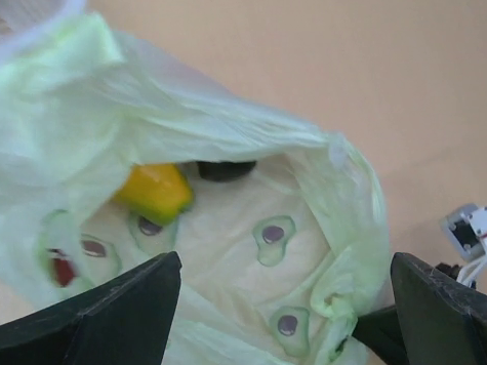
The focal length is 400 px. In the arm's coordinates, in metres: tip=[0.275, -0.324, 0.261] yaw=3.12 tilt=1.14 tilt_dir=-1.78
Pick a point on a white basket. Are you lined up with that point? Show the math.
White basket: pixel (22, 1)
Where the gripper would land if it went straight down: (197, 286)
Offset right in the image ≈ -0.159 m
Offset up in the image ≈ 0.229 m
Image right, in the arm's axes = (cos(yaw), sin(yaw)) = (cos(3.12), sin(3.12)) = (-1.000, 0.022)
Image up, in the arm's axes = (-sin(yaw), cos(yaw)) = (-0.022, -1.000)
Move = offset right × image right + offset up × image up = -0.159 × (-1.000, 0.022) + 0.229 × (-0.022, -1.000) = (0.154, -0.232) m
Target = tip + move = (0.275, -0.324) + (0.154, -0.232) = (0.429, -0.556) m
Length of the move = √(0.154² + (-0.232)²) = 0.278 m
Lined up (within 0.02 m)? 0.278 ≥ 0.02, so no
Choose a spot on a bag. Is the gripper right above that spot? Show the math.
Bag: pixel (283, 246)
Where the gripper would land if it went straight down: (197, 286)
Offset right in the image ≈ 0.084 m
Offset up in the image ≈ 0.041 m
Image right, in the arm's axes = (cos(yaw), sin(yaw)) = (cos(3.12), sin(3.12)) = (-1.000, 0.022)
Image up, in the arm's axes = (-sin(yaw), cos(yaw)) = (-0.022, -1.000)
Move = offset right × image right + offset up × image up = 0.084 × (-1.000, 0.022) + 0.041 × (-0.022, -1.000) = (-0.085, -0.039) m
Target = tip + move = (0.275, -0.324) + (-0.085, -0.039) = (0.190, -0.363) m
Length of the move = √((-0.085)² + (-0.039)²) = 0.094 m
Lined up (within 0.02 m)? 0.094 ≥ 0.02, so no
